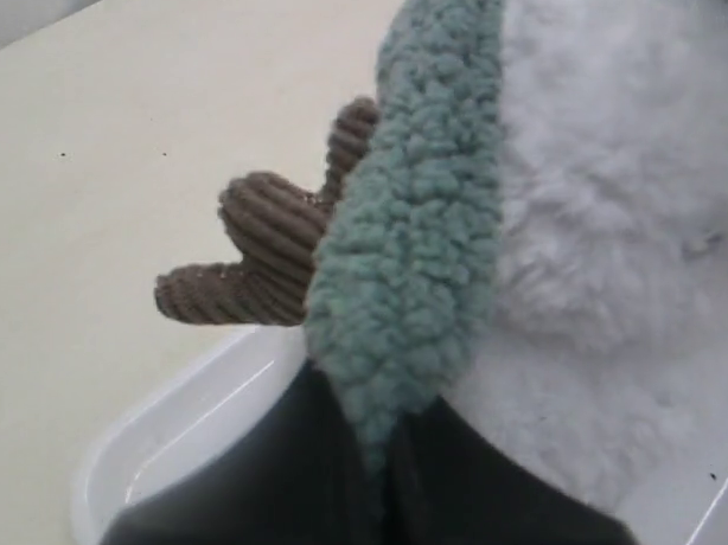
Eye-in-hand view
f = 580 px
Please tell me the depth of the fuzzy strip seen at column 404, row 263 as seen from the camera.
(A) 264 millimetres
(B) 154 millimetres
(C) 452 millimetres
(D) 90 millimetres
D
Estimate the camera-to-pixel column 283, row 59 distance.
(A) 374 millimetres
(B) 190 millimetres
A
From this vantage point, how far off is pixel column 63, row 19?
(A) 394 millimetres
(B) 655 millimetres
A
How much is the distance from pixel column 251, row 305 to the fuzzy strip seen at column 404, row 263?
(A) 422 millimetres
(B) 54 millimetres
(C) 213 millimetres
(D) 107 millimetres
B
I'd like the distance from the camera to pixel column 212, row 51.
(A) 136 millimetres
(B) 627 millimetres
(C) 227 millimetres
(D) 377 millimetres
D
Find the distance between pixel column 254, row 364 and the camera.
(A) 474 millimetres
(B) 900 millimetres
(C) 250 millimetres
C
